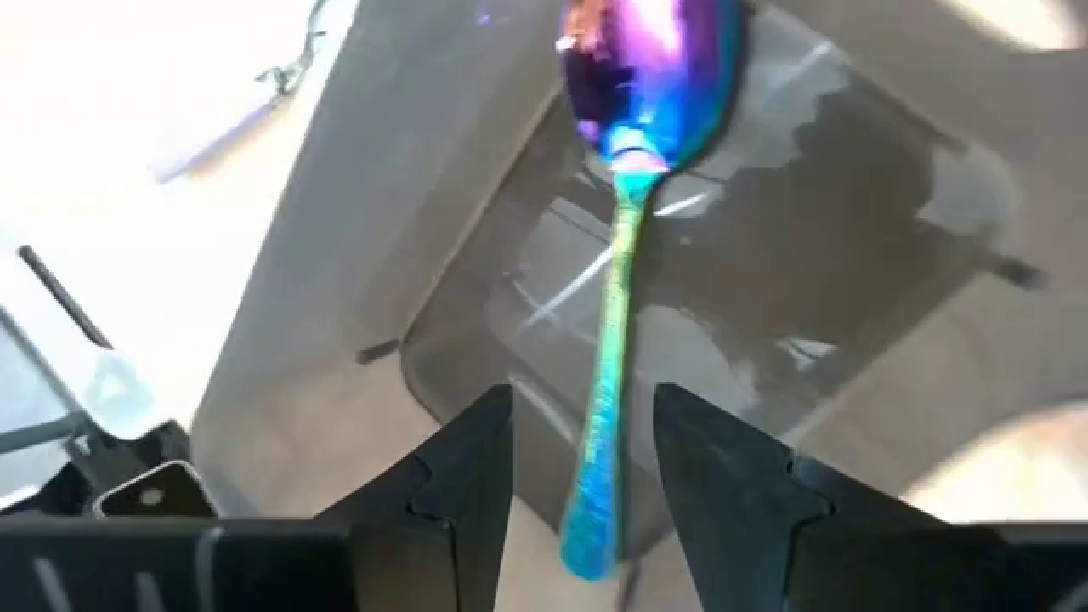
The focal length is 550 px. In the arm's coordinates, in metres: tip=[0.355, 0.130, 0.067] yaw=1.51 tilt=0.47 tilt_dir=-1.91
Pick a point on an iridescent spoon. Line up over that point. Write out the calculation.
Iridescent spoon: pixel (651, 50)
Spot straight below the gripper: (672, 325)
Offset right in the picture ≈ 0.000 m
Offset up in the picture ≈ 0.070 m
Picture right, in the arm's axes = (cos(yaw), sin(yaw)) = (cos(1.51), sin(1.51)) = (0.061, 0.998)
Picture up, in the arm's axes = (-sin(yaw), cos(yaw)) = (-0.998, 0.061)
Move = offset right × picture right + offset up × picture up = 0.000 × (0.061, 0.998) + 0.070 × (-0.998, 0.061) = (-0.070, 0.004) m
Goal = tip + move = (0.355, 0.130) + (-0.070, 0.004) = (0.285, 0.134) m
Distance to move = √((-0.070)² + 0.004²) = 0.070 m
Lined up to begin with (within 0.02 m)? 0.070 ≥ 0.02, so no
